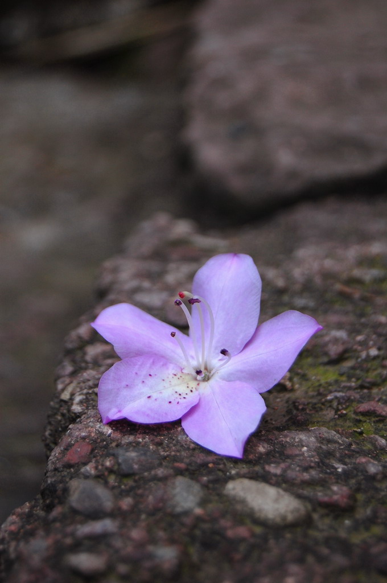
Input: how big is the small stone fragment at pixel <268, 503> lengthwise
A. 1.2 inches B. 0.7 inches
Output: B
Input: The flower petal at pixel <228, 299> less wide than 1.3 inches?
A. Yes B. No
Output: A
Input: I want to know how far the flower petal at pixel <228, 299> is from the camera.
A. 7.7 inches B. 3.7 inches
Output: A
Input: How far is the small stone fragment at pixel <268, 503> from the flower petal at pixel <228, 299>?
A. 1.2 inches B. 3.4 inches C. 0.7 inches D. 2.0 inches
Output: D
